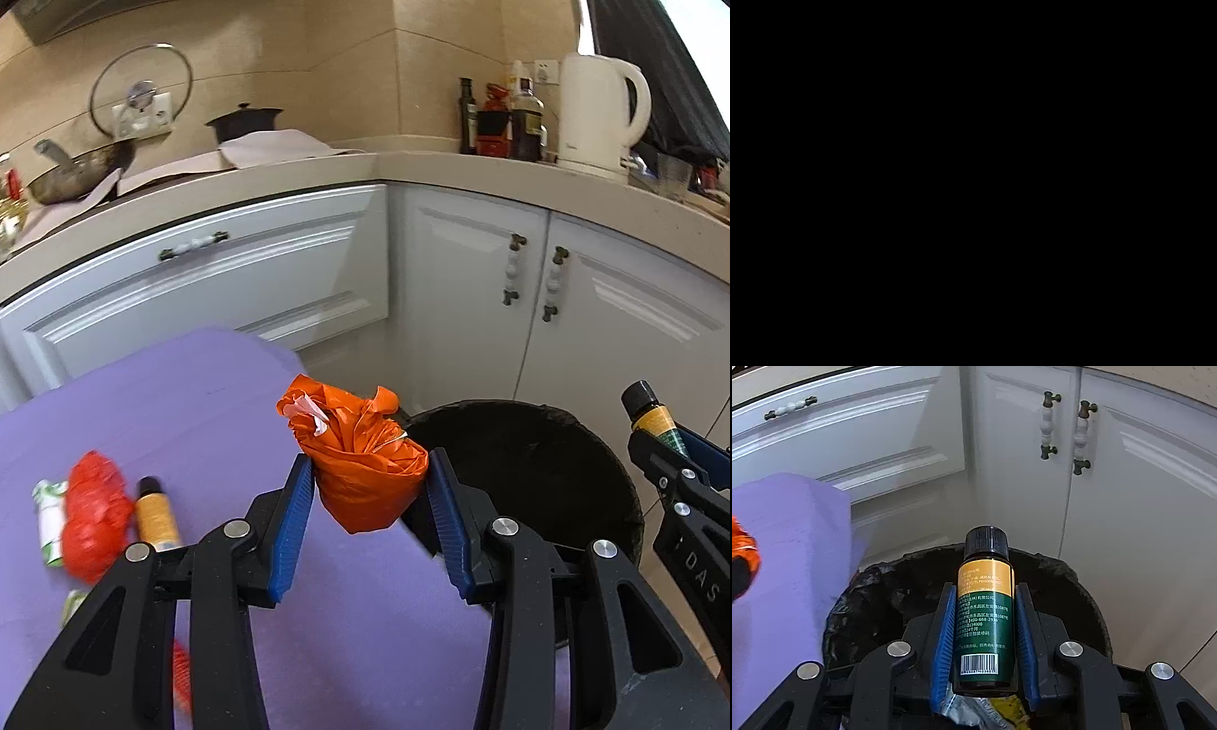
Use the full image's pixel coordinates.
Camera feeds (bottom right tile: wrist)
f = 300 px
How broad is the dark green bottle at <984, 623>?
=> about 2.1cm
